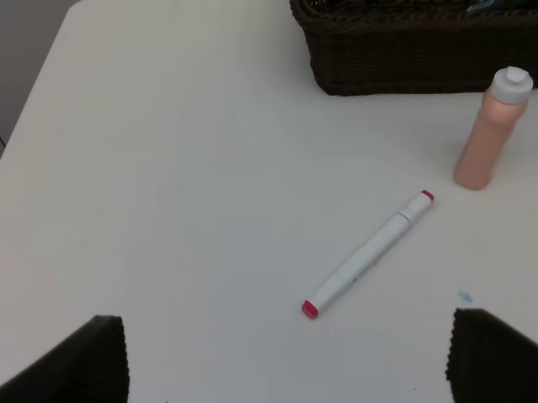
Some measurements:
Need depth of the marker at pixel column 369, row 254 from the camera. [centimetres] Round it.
The camera is 38 cm from the marker at pixel column 369, row 254.
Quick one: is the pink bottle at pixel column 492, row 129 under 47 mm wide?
Yes.
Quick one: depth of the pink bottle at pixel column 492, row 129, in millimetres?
373 mm from the camera.
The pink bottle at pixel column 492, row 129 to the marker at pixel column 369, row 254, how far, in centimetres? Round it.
Approximately 13 cm.
